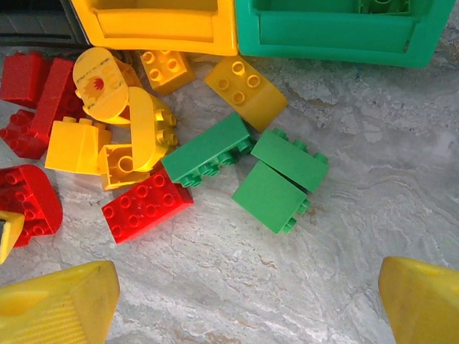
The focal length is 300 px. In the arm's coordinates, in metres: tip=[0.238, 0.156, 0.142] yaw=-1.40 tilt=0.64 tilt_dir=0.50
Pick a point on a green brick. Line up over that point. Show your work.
Green brick: pixel (272, 199)
Spot straight below the gripper: (291, 236)
Offset right in the picture ≈ -0.008 m
Offset up in the picture ≈ 0.026 m
Picture right, in the arm's axes = (cos(yaw), sin(yaw)) = (cos(-1.40), sin(-1.40)) = (0.170, -0.985)
Picture up, in the arm's axes = (-sin(yaw), cos(yaw)) = (0.985, 0.170)
Move = offset right × picture right + offset up × picture up = -0.008 × (0.170, -0.985) + 0.026 × (0.985, 0.170) = (0.024, 0.012) m
Target = tip + move = (0.238, 0.156) + (0.024, 0.012) = (0.262, 0.168) m
Distance to move = √(0.024² + 0.012²) = 0.027 m
Lined up before the move (within 0.02 m)? 0.027 ≥ 0.02, so no
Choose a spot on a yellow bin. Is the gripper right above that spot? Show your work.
Yellow bin: pixel (184, 14)
Spot straight below the gripper: (291, 236)
Offset right in the picture ≈ -0.059 m
Offset up in the picture ≈ 0.151 m
Picture right, in the arm's axes = (cos(yaw), sin(yaw)) = (cos(-1.40), sin(-1.40)) = (0.170, -0.985)
Picture up, in the arm's axes = (-sin(yaw), cos(yaw)) = (0.985, 0.170)
Move = offset right × picture right + offset up × picture up = -0.059 × (0.170, -0.985) + 0.151 × (0.985, 0.170) = (0.139, 0.084) m
Target = tip + move = (0.238, 0.156) + (0.139, 0.084) = (0.377, 0.240) m
Distance to move = √(0.139² + 0.084²) = 0.162 m
Lined up (within 0.02 m)? 0.162 ≥ 0.02, so no
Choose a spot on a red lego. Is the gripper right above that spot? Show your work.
Red lego: pixel (157, 199)
Spot straight below the gripper: (291, 236)
Offset right in the picture ≈ -0.097 m
Offset up in the picture ≈ 0.029 m
Picture right, in the arm's axes = (cos(yaw), sin(yaw)) = (cos(-1.40), sin(-1.40)) = (0.170, -0.985)
Picture up, in the arm's axes = (-sin(yaw), cos(yaw)) = (0.985, 0.170)
Move = offset right × picture right + offset up × picture up = -0.097 × (0.170, -0.985) + 0.029 × (0.985, 0.170) = (0.012, 0.100) m
Target = tip + move = (0.238, 0.156) + (0.012, 0.100) = (0.250, 0.256) m
Distance to move = √(0.012² + 0.100²) = 0.101 m
Lined up (within 0.02 m)? 0.101 ≥ 0.02, so no
